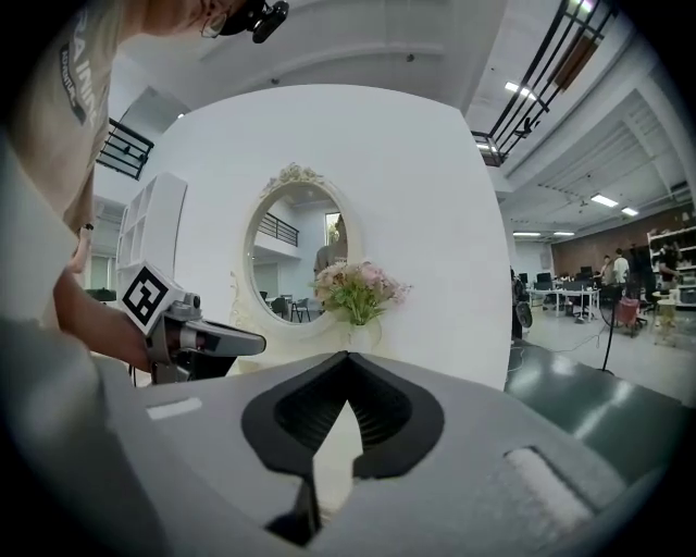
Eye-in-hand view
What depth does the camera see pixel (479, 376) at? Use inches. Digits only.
19
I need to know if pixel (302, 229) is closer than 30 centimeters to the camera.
Nope.
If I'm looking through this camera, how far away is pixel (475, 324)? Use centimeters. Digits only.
51
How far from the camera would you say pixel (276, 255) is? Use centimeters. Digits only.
68
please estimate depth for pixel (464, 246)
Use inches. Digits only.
21
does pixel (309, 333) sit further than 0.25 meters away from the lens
Yep.
